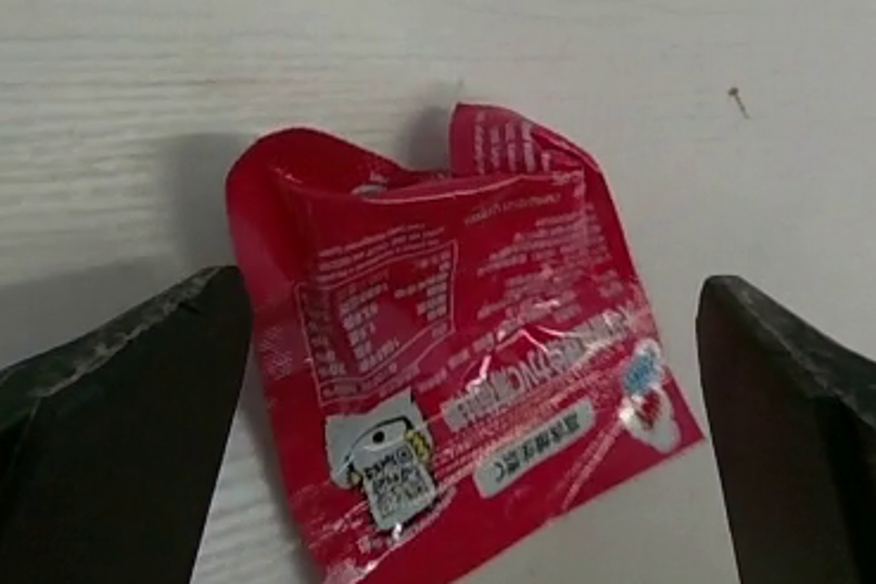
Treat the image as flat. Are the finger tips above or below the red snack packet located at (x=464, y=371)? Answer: above
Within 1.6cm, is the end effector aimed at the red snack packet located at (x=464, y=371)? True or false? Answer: false
